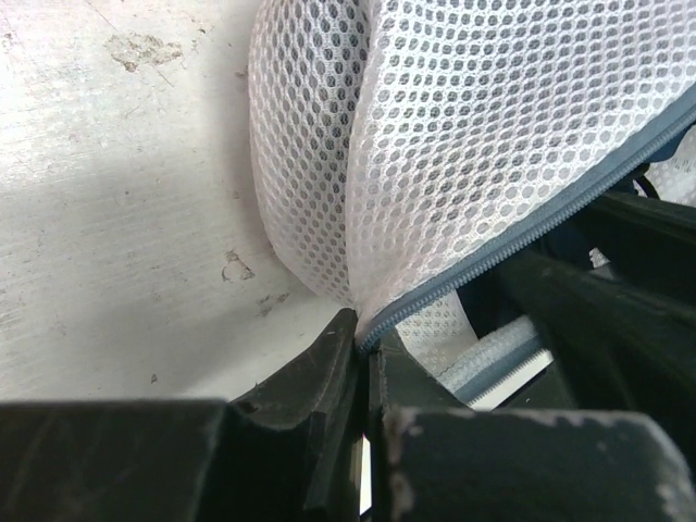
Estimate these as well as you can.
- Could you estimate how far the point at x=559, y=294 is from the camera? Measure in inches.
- The distance between the lens and the point at x=559, y=294 is 5.0 in.
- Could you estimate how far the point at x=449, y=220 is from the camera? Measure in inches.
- The distance between the lens and the point at x=449, y=220 is 4.4 in.
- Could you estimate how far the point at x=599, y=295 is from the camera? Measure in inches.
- The distance between the lens and the point at x=599, y=295 is 4.7 in.
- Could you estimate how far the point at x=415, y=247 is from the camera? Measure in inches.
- The distance between the lens and the point at x=415, y=247 is 4.5 in.
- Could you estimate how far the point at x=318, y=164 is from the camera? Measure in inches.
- The distance between the lens and the point at x=318, y=164 is 5.5 in.
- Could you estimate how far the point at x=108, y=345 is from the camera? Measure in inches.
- The distance between the lens and the point at x=108, y=345 is 6.4 in.
